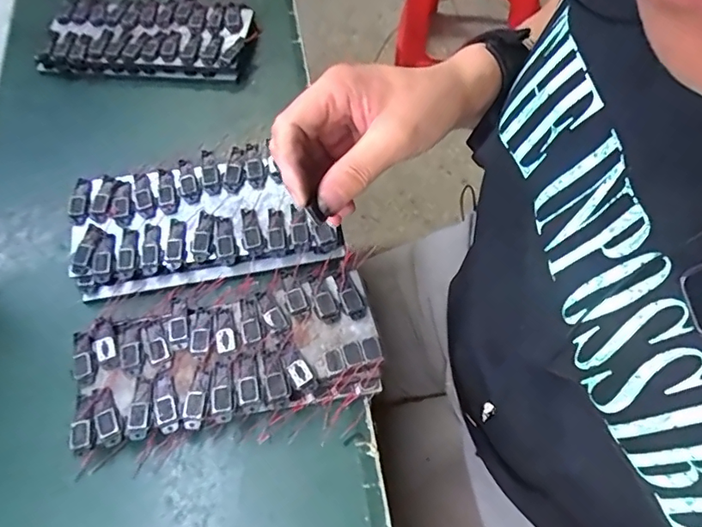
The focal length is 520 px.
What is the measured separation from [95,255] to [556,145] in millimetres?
322

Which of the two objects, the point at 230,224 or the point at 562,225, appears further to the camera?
the point at 230,224

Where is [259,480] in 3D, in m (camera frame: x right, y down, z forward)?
(-0.058, 0.136, 0.328)

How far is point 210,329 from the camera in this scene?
356mm

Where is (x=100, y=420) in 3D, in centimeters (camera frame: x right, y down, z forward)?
(-15.9, 10.0, 33.5)

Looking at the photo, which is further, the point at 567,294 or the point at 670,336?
the point at 567,294

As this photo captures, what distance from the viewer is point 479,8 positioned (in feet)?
5.142

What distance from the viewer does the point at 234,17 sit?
0.509m

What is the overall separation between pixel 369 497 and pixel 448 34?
1.502 meters

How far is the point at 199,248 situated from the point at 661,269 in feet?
0.975

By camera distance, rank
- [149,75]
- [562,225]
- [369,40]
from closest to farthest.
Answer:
[562,225] < [149,75] < [369,40]

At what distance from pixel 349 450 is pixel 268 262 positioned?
14.8 cm

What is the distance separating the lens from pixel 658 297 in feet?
0.692

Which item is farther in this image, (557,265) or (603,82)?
(557,265)

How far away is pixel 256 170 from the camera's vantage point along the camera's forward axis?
16.15 inches

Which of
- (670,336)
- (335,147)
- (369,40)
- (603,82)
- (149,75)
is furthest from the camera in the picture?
(369,40)

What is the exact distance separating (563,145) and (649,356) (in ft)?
0.365

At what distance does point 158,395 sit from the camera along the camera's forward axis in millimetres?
340

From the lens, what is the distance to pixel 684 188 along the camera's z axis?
0.200 meters

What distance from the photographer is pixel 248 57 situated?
49.9 cm

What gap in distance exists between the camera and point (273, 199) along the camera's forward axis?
0.404 metres

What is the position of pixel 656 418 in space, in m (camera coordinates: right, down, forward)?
(0.123, 0.062, 0.207)

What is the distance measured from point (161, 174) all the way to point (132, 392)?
0.171 metres
